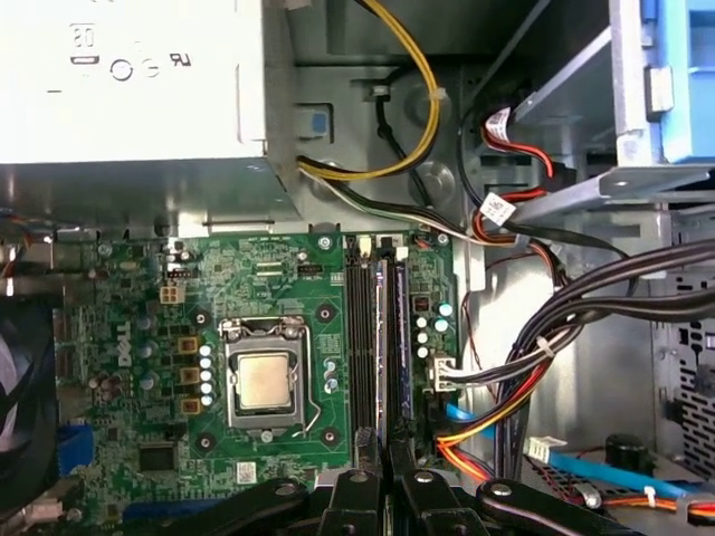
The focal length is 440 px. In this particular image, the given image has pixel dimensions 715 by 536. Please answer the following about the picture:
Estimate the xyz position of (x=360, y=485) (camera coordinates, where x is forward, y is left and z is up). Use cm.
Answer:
(10.2, -0.1, -4.9)

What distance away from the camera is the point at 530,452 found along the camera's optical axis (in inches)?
9.34

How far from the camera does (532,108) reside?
0.665 feet

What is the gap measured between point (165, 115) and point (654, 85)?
0.14 metres

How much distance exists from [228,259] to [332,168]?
0.08 meters

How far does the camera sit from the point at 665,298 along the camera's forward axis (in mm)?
187

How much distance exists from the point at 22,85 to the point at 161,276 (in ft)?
0.50

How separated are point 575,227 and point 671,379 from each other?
147 mm

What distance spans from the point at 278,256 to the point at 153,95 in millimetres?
149

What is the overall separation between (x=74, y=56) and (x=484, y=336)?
25.4cm

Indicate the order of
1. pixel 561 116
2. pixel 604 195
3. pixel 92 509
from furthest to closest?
pixel 92 509 > pixel 561 116 > pixel 604 195

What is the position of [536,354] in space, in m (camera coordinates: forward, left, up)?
(0.220, -0.090, -0.040)

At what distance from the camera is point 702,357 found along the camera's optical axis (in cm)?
27.2

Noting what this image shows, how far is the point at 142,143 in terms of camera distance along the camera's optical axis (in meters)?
0.13

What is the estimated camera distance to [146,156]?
128 mm

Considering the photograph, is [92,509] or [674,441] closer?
[92,509]

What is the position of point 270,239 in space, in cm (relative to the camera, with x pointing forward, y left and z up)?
(27.1, 5.2, 2.1)

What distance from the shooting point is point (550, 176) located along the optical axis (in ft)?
0.66

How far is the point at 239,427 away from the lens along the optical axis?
263 mm

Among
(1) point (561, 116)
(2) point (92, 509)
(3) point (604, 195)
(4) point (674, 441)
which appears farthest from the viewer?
(4) point (674, 441)

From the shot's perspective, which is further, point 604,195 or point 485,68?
point 485,68

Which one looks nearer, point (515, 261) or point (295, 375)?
point (295, 375)

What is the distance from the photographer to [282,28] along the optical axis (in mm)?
186
